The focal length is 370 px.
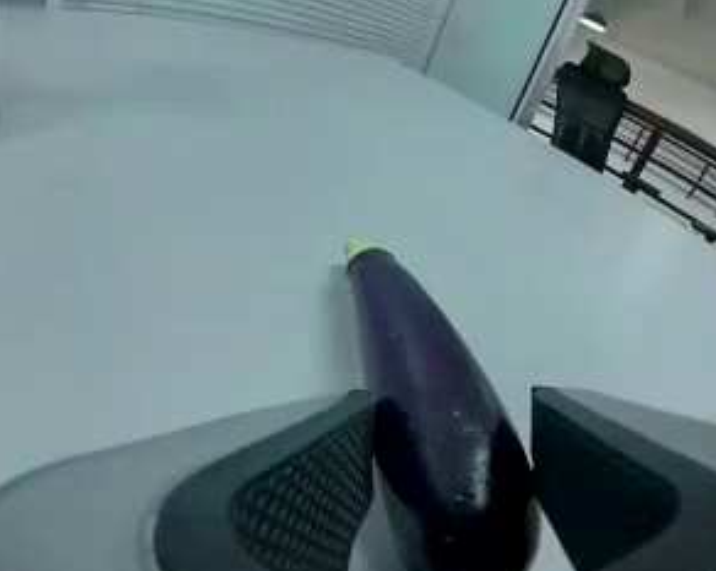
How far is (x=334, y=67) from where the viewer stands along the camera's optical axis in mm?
646

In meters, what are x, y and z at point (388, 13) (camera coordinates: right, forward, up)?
(0.052, 0.935, 0.813)

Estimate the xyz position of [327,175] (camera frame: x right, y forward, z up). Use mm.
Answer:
(-28, 305, 91)

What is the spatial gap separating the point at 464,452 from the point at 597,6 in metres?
5.93

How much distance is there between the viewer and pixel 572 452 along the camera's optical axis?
0.278 feet

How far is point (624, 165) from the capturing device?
1710 millimetres

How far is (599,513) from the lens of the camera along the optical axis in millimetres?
75

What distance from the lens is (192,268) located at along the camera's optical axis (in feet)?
0.63

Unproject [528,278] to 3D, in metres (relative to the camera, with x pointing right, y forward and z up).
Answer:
(0.126, 0.259, 0.002)

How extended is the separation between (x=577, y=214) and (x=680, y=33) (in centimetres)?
525.9

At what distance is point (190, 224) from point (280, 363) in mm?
107

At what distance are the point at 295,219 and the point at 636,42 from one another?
5614 millimetres

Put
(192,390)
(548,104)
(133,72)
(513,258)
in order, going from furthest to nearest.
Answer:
(548,104) → (133,72) → (513,258) → (192,390)

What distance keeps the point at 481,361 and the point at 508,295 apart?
70 millimetres

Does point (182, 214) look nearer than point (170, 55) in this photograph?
Yes

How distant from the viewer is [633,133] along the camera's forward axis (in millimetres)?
1597

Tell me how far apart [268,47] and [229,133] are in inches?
17.70

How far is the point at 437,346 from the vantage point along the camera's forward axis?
120 mm

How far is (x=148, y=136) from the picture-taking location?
0.28m

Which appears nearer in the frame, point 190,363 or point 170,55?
point 190,363

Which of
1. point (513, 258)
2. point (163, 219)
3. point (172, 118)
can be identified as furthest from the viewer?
point (172, 118)

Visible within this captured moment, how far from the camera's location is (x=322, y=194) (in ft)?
0.92

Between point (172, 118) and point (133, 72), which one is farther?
point (133, 72)
